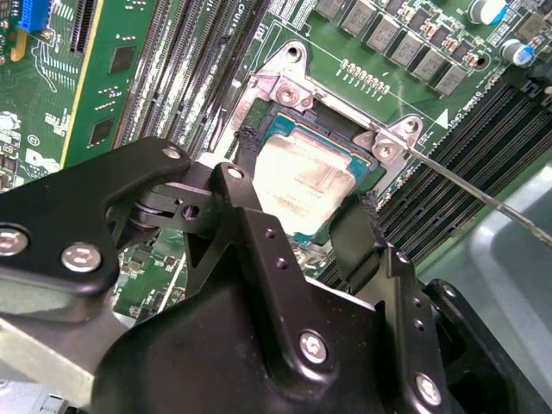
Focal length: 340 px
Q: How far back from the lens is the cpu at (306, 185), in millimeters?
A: 149 mm
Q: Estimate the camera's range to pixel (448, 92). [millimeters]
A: 125 mm
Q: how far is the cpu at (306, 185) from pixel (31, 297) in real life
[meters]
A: 0.110 m
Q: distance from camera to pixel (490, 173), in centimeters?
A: 14.9 cm
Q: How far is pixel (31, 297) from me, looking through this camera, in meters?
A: 0.055 m
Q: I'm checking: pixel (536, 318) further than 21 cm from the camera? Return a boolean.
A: false
